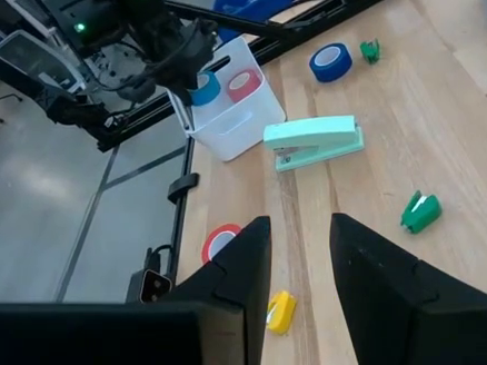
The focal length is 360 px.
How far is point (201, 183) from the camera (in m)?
0.567
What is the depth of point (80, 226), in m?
2.490
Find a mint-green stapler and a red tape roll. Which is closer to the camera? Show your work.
Mint-green stapler: pixel (310, 140), depth ~ 43.4 cm
Red tape roll: pixel (246, 81), depth ~ 60.5 cm
Comparison: 43.4 < 60.5
Closer to the camera: mint-green stapler
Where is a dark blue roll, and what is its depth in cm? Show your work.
Pixel: (330, 62)
Edges: (312, 71), (349, 53)
Apparent span = sqrt((349 - 312)**2 + (71 - 53)**2) = 41 px
Actual span ~ 6.0 cm
Depth = focal length * actual span / apparent span = 360 * 6.0 / 41 = 52.7 cm
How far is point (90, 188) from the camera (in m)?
2.768
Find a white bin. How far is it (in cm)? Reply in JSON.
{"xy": [229, 131], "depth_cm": 51.9}
